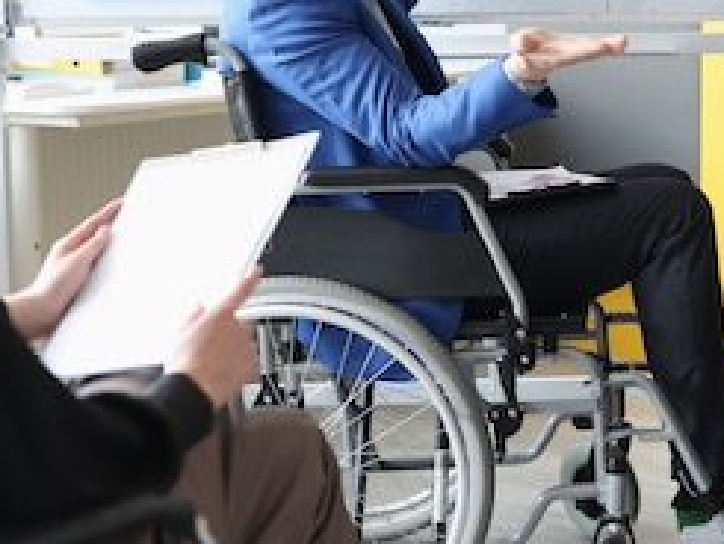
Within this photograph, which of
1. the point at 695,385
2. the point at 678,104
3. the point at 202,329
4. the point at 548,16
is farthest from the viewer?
the point at 678,104

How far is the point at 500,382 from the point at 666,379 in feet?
0.75

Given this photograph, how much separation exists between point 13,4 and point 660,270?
51.2 inches

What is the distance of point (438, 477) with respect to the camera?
259 centimetres

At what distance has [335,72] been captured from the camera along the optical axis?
2564 mm

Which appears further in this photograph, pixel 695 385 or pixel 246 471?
pixel 695 385

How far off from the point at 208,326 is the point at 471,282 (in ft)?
3.20

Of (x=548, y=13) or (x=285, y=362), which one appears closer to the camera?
(x=285, y=362)

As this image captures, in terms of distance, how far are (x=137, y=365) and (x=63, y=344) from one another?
11 cm

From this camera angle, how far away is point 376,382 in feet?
8.43

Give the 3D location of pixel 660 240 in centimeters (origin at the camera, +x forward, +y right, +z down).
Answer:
(255, 40, -4)

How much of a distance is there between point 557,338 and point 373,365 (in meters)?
0.25

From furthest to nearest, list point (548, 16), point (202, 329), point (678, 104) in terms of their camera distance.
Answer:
point (678, 104), point (548, 16), point (202, 329)

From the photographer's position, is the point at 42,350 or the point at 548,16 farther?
the point at 548,16

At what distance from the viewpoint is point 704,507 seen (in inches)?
102

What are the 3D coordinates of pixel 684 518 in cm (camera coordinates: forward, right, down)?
(263, 45, 35)

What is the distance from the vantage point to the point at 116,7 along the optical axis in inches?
127

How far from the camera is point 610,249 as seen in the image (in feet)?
8.35

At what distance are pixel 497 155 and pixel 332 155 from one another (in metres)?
0.39

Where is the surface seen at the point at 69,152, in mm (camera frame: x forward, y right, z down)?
(3874, -583, -241)

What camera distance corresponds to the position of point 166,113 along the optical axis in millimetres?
3813

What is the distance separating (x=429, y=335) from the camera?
247 centimetres

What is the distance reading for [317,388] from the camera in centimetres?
263
